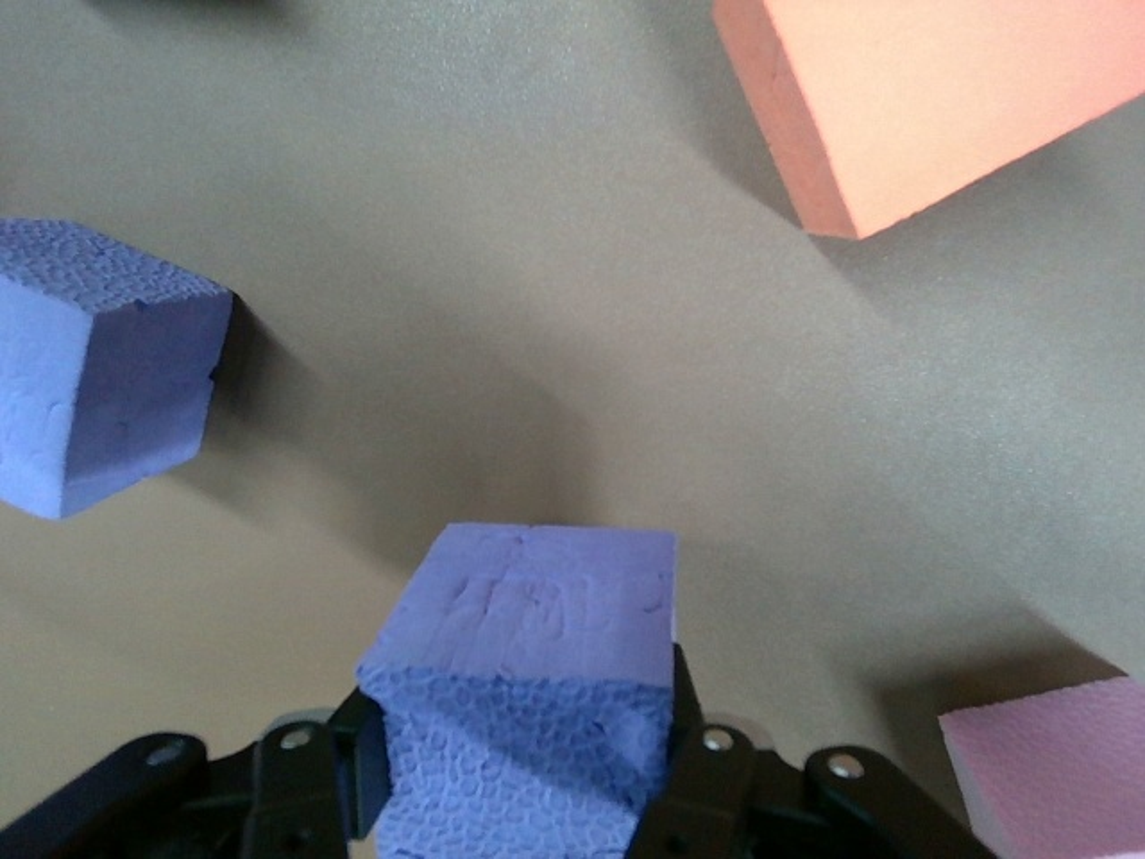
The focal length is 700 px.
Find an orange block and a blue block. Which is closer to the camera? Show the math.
Orange block: pixel (888, 102), depth ~ 12.8 cm
Blue block: pixel (113, 331), depth ~ 16.9 cm
Comparison: 12.8 < 16.9
Closer to the camera: orange block
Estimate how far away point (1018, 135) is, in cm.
12.7
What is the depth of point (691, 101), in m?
0.184
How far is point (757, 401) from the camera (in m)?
0.206
